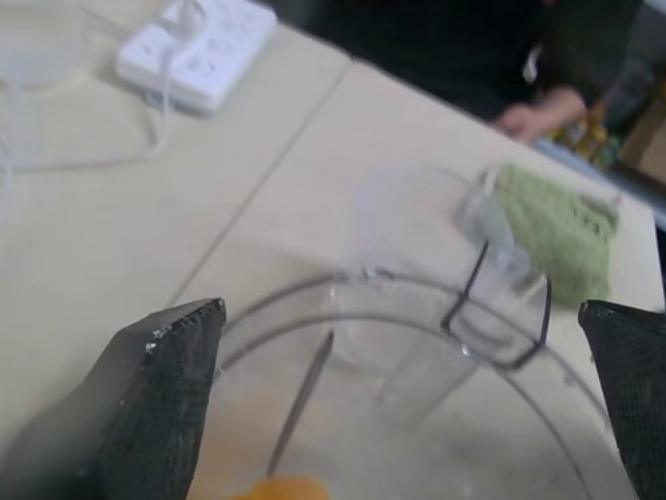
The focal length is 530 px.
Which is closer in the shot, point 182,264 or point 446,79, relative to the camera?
point 182,264

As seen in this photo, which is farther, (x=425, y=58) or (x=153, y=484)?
(x=425, y=58)

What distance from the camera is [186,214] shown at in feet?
1.285

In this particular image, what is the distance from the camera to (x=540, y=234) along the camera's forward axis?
45.3 cm

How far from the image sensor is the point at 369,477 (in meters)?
0.296

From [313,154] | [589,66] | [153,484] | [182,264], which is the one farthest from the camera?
[589,66]

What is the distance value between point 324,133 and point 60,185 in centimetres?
23.5

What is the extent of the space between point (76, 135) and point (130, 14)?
17.7 centimetres

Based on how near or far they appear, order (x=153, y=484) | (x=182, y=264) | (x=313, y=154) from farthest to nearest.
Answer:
(x=313, y=154), (x=182, y=264), (x=153, y=484)

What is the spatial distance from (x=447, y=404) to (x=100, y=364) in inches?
12.06

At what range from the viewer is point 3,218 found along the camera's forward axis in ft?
1.124

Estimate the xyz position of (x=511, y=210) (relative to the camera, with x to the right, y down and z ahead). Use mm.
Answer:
(161, -35, 469)

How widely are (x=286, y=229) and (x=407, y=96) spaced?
277mm

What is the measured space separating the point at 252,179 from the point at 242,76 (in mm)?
143

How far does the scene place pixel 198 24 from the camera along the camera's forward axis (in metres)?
0.514

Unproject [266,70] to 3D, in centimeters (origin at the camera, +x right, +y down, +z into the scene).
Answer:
(-6.6, -18.2, 54.5)

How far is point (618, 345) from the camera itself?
0.279 feet

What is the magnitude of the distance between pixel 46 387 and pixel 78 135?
0.682 feet

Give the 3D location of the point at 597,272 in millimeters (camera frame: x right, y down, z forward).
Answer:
(225, 19, 439)

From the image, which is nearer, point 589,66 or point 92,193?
point 92,193

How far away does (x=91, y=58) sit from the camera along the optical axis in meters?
0.468

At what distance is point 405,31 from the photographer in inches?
34.53

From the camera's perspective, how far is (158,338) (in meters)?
0.073
